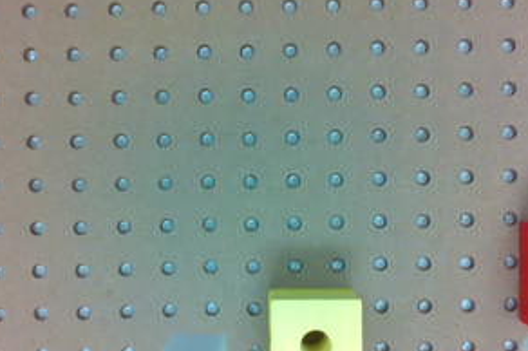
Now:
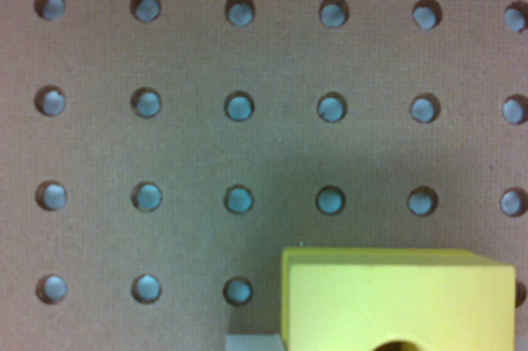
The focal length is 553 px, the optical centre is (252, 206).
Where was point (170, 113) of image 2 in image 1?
[220, 228]
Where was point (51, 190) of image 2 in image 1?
[167, 265]
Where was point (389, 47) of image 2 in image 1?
[319, 195]
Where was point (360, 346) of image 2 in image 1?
[300, 333]
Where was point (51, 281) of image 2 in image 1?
[168, 307]
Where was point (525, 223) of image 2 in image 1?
[386, 273]
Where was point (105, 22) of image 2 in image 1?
[190, 190]
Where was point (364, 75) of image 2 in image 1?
[308, 208]
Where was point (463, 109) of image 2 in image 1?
[354, 222]
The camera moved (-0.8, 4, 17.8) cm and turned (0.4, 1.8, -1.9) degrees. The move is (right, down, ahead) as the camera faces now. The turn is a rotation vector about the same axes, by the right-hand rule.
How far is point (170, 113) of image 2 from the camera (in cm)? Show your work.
Match in image 1: (220, 228)
Lens distortion: small
Without the rotation = (220, 228) rotated by (-0.4, -1.8, 1.9) degrees = (202, 231)
Shift in y = 231 − 113 = 118 px
Pixels from centre = 231 − 206 = 25 px
Depth = (focal length × move down − pixels from centre × move ahead) ÷ shift = (553 × 4 − 25 × 17.8) ÷ 118 = (2212 − 445) ÷ 118 = 1767 ÷ 118 = 15.0 cm
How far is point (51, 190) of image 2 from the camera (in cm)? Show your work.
Match in image 1: (167, 265)
Lens distortion: small
Without the rotation = (167, 265) rotated by (-0.4, -1.8, 1.9) degrees = (147, 266)
Shift in x = 147 − 51 = 96 px
Pixels from centre = 147 − 252 = -105 px
Depth = (focal length × move right − pixels from centre × move ahead) ÷ shift = (553 × (-0.8) − (-105) × 17.8) ÷ 96 = (-442.4 − (-1869)) ÷ 96 = 1426.6 ÷ 96 = 14.9 cm
